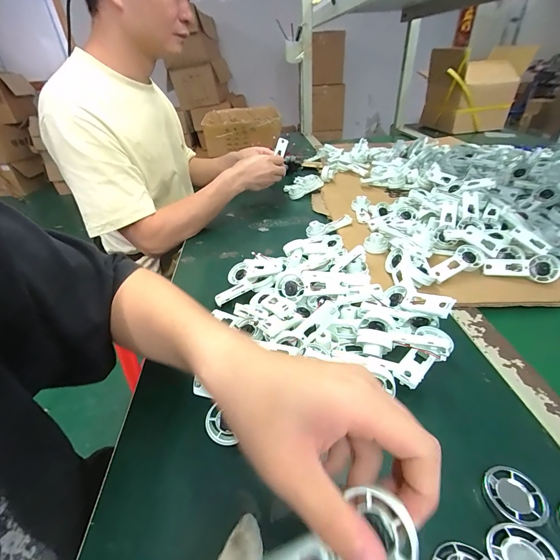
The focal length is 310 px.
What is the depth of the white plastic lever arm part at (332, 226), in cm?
61.2
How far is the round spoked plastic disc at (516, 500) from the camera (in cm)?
23.4
